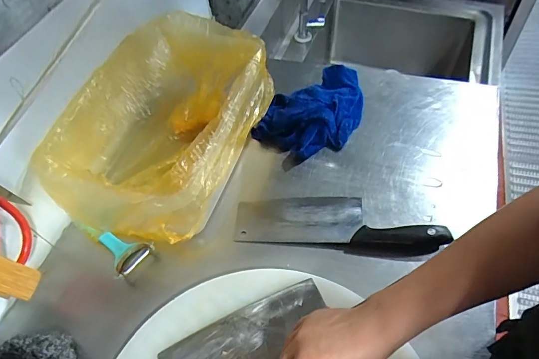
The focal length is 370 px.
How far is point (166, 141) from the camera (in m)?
0.49
